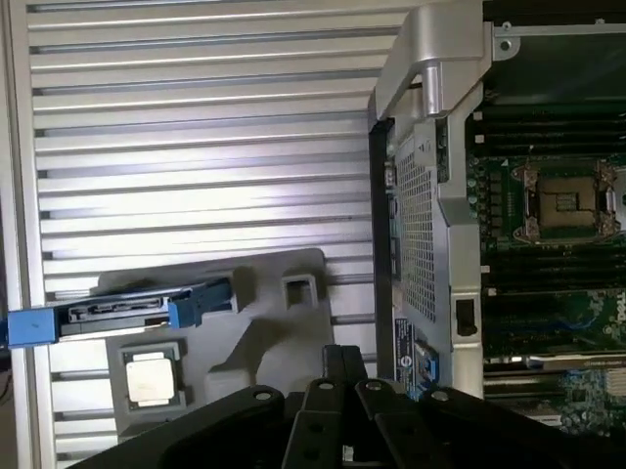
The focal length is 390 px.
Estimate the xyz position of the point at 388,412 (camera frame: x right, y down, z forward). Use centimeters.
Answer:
(1.8, 4.1, 9.1)

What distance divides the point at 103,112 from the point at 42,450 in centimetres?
33.5

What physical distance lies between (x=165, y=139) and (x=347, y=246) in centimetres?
20.3

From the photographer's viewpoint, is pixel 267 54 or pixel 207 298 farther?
pixel 267 54

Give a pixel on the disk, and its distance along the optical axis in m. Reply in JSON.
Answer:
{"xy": [125, 315], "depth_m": 0.219}

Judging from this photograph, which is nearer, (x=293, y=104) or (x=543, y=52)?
(x=543, y=52)

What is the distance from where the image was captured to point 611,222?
35.2 centimetres

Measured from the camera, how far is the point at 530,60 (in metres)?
0.25

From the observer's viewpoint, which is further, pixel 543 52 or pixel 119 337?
pixel 119 337

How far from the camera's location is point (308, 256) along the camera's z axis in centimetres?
36.8

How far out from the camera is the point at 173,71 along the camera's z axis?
36.8cm

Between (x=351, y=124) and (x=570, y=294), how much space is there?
261mm

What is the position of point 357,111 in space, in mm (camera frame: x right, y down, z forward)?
(43, -121, 365)

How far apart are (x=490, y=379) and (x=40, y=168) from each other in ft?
1.56

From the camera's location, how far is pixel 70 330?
0.22 metres

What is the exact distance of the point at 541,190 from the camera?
1.162 ft

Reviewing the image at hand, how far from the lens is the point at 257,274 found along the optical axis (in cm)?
36.7

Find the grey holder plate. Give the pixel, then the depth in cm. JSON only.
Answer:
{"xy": [285, 336], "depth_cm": 36.8}

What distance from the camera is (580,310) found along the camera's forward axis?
0.36 metres
